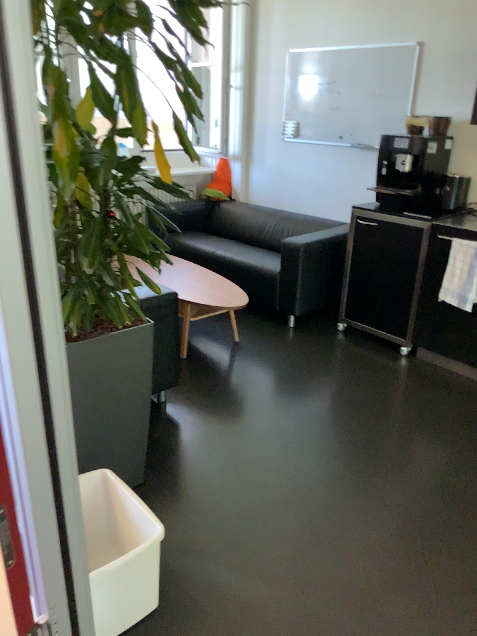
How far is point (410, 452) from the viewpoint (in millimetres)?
2488

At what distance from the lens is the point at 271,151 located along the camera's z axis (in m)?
4.74

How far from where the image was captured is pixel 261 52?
454 centimetres

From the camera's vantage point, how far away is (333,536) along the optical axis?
1.98 meters

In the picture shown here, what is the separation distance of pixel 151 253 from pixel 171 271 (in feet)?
6.02

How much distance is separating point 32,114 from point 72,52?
1.02 m

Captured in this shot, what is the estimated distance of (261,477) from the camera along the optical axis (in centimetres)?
230

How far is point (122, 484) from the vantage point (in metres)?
1.85

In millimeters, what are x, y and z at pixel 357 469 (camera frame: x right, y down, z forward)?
(540, 712, 2359)

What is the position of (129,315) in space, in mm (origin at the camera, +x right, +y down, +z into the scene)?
(-380, 16, 1843)

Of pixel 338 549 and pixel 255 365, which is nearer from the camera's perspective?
pixel 338 549

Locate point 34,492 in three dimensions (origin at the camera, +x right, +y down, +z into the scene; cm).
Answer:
(-39, 35, 101)

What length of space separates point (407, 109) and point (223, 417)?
2.51m

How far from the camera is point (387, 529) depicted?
202 centimetres

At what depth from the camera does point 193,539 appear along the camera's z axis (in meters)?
1.95

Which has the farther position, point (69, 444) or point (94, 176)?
point (94, 176)

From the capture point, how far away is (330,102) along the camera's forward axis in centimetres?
414

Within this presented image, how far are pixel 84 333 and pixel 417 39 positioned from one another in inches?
121

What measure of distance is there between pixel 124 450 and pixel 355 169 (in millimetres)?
2960

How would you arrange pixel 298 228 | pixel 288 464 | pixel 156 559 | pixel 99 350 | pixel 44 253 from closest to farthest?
pixel 44 253 → pixel 156 559 → pixel 99 350 → pixel 288 464 → pixel 298 228

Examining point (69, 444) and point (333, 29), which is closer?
point (69, 444)

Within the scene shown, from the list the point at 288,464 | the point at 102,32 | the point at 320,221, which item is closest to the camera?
the point at 102,32

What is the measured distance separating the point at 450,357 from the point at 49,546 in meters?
2.82
